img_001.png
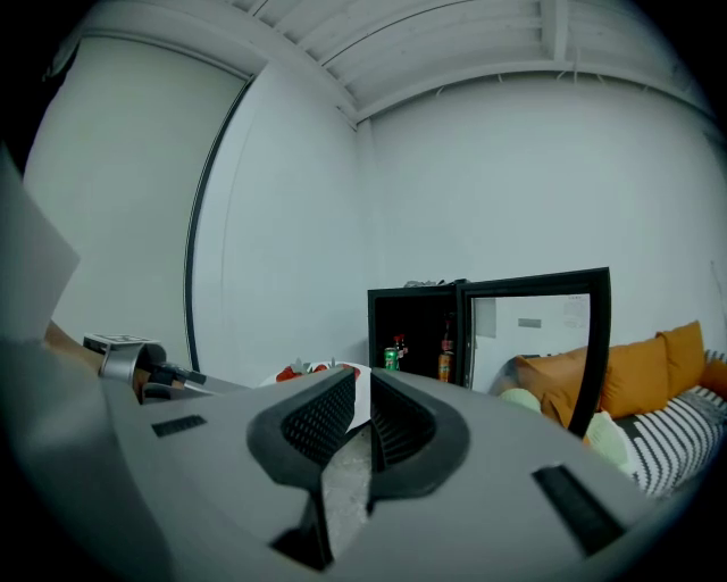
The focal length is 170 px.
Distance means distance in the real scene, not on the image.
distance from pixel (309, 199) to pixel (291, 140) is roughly 37.9 centimetres
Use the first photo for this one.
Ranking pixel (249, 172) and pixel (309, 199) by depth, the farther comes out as pixel (309, 199).
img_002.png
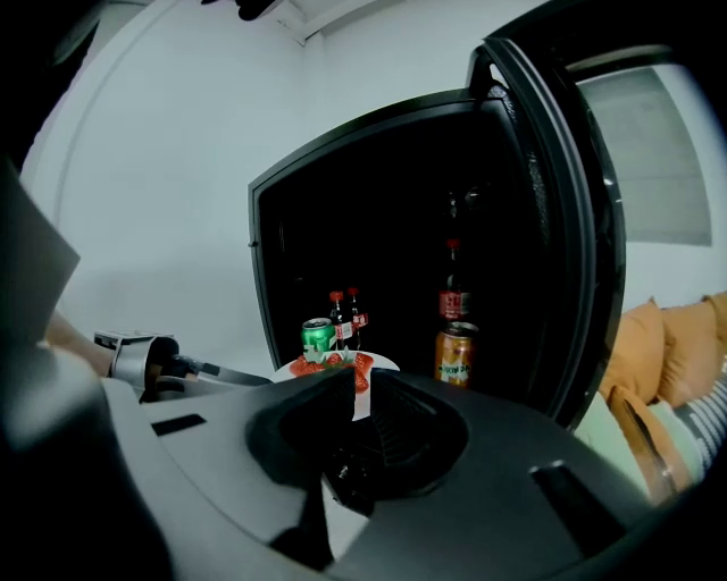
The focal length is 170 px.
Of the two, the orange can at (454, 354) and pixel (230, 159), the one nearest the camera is the orange can at (454, 354).
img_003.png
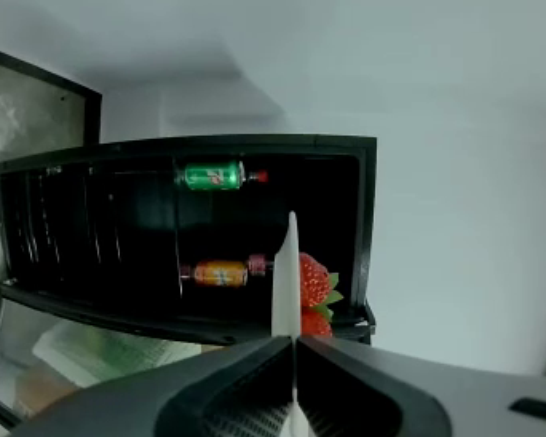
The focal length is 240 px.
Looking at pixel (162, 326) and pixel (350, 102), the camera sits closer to pixel (162, 326).
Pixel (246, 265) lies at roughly 56.1 centimetres from the camera.
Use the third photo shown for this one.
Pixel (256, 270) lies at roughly 55.7 centimetres from the camera.
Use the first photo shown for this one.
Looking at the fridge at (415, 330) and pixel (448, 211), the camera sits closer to the fridge at (415, 330).
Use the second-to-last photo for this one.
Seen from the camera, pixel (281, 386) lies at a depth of 6.7 centimetres.
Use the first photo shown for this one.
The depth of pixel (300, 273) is 75.7 centimetres.
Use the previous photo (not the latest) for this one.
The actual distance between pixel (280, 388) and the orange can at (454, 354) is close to 17.4 centimetres.
